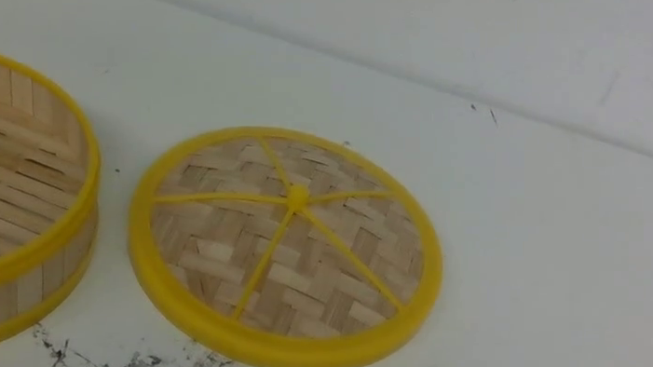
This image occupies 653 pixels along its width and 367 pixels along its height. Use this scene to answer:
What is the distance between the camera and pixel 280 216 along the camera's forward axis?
0.566 meters

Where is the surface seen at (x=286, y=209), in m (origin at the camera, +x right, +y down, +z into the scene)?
(-0.027, 0.017, 0.571)

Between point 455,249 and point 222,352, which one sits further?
point 455,249

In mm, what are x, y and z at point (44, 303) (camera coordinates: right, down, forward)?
(-169, 71, 491)

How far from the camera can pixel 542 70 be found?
0.768 meters

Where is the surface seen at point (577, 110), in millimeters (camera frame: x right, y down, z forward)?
(220, -63, 784)

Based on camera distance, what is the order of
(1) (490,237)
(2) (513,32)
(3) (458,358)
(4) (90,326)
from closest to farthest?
(4) (90,326) → (3) (458,358) → (1) (490,237) → (2) (513,32)

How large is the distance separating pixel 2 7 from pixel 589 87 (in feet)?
1.691

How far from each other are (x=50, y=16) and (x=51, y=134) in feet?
0.703

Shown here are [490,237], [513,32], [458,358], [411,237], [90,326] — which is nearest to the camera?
[90,326]

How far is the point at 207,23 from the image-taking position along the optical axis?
0.789m

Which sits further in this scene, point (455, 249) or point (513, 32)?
point (513, 32)

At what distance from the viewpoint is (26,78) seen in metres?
0.571

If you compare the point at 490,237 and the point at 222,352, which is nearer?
the point at 222,352

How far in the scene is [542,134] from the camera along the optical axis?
2.555 feet

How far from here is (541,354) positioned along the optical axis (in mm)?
576

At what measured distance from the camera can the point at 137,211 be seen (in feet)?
1.830

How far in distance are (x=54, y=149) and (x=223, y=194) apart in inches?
4.68

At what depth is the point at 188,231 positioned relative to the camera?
550 millimetres

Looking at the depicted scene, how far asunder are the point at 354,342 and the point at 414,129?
0.877ft

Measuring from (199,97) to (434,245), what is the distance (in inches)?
9.31

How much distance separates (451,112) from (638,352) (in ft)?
0.887

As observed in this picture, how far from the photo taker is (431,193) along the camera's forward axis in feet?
2.228
